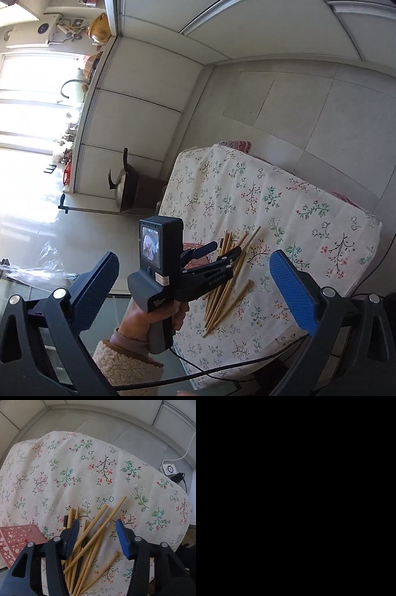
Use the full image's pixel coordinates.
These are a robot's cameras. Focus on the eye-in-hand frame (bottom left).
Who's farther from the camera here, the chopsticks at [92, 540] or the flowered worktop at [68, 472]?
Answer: The flowered worktop
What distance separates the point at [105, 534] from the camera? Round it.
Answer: 0.16 m
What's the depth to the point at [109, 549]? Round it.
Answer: 0.15 m
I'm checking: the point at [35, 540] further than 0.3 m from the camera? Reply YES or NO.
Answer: NO
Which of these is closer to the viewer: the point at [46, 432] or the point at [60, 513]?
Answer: The point at [60, 513]
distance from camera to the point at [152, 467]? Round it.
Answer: 0.17 m
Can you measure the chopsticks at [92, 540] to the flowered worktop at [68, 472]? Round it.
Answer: 0.14 m
